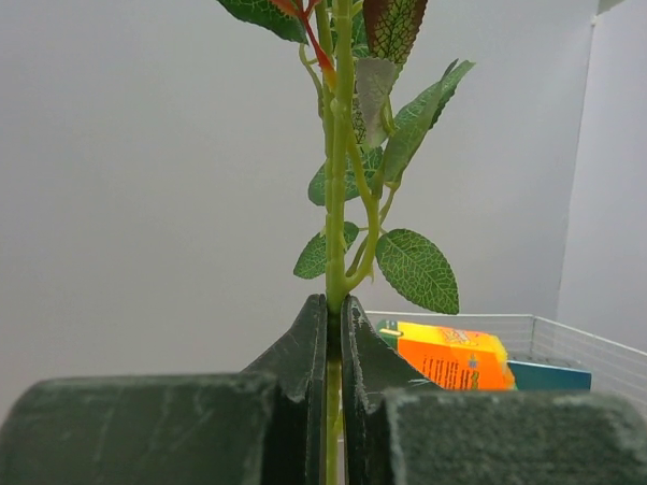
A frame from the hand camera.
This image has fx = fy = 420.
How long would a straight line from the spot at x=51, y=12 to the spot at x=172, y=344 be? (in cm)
36.6cm
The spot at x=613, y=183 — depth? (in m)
0.548m
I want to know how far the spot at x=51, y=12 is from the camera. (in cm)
43.4cm
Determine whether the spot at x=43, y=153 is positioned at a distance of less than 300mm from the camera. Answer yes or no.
No
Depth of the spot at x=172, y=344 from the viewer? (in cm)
49.3cm
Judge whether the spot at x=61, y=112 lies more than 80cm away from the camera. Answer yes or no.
No
